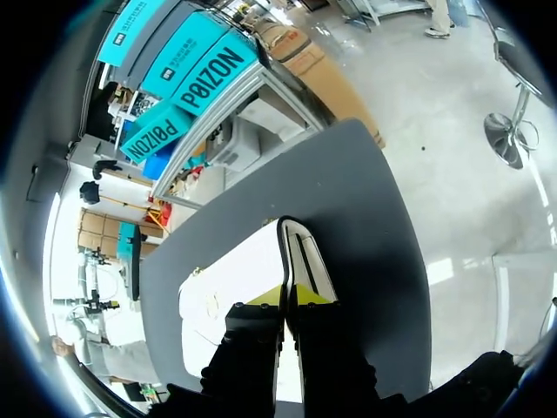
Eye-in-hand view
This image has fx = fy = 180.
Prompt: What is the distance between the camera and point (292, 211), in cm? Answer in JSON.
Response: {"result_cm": 19.2}

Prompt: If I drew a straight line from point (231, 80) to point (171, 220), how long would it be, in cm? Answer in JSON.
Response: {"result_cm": 292.7}

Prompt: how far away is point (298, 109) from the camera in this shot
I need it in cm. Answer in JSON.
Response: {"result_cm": 64.4}

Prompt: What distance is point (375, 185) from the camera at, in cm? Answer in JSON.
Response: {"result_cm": 14.3}

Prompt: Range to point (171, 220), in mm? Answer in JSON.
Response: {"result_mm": 2738}

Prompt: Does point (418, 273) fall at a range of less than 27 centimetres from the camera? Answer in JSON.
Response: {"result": true}

